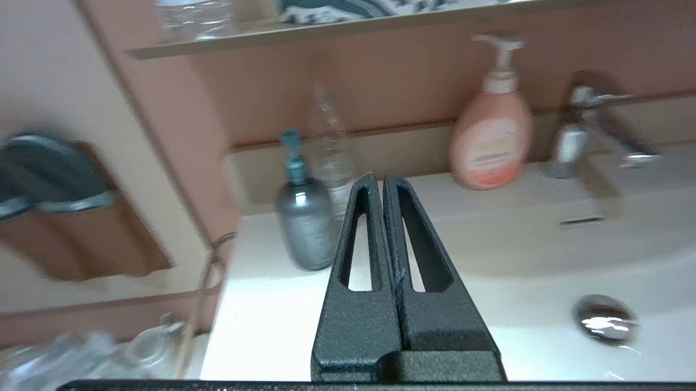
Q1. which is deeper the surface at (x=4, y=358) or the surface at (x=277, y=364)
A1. The surface at (x=4, y=358).

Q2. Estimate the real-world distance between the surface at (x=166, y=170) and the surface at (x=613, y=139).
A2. About 0.635 m.

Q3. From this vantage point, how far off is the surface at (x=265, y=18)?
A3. About 0.403 m.

